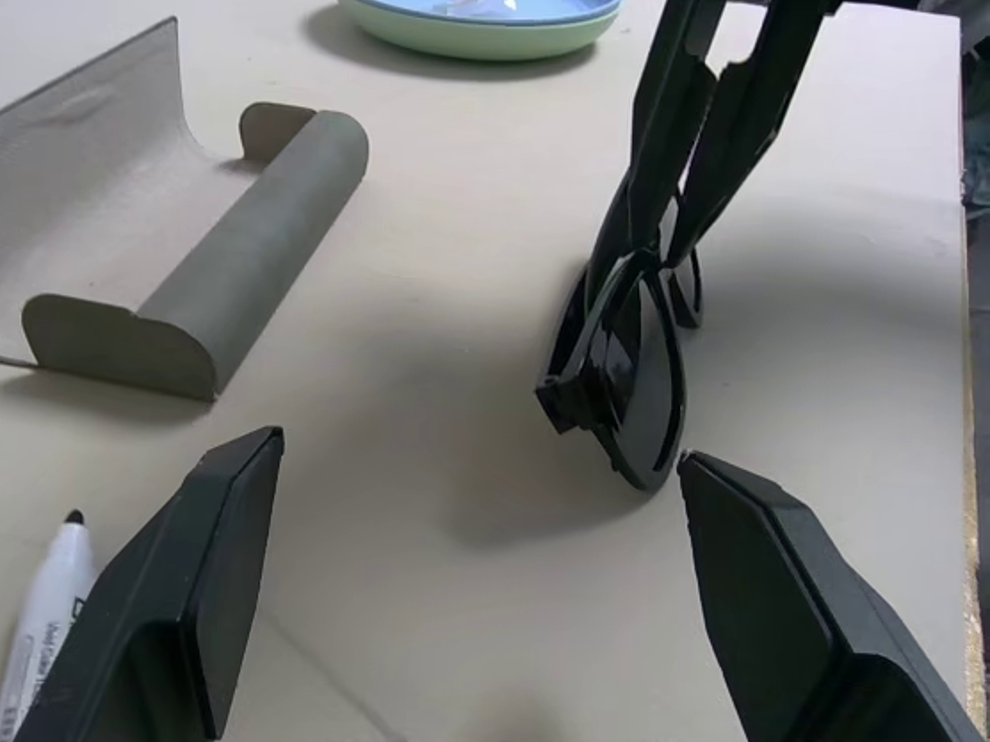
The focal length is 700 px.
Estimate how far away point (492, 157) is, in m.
0.332
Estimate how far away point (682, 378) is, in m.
0.201
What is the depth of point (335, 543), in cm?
17.0
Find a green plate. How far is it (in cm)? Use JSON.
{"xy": [456, 36], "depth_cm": 40.3}
